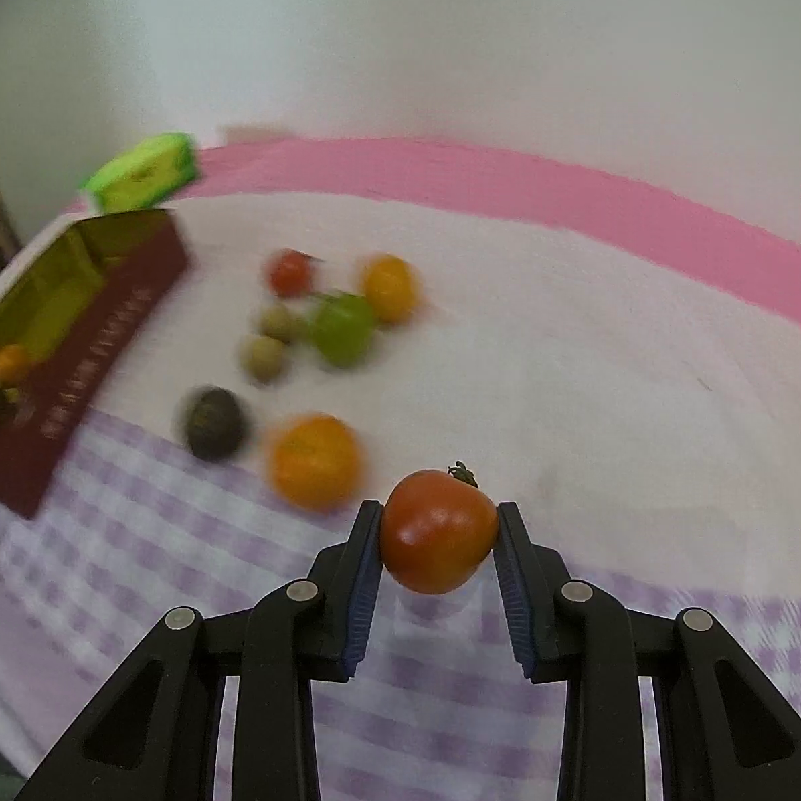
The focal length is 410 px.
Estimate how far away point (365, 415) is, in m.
0.197
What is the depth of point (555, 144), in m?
0.361
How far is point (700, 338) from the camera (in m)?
0.236
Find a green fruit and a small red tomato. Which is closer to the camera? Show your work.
Green fruit: pixel (343, 325), depth ≈ 19.4 cm
Small red tomato: pixel (292, 271), depth ≈ 22.7 cm
Compare the depths: 19.4 < 22.7
Closer to the camera: green fruit
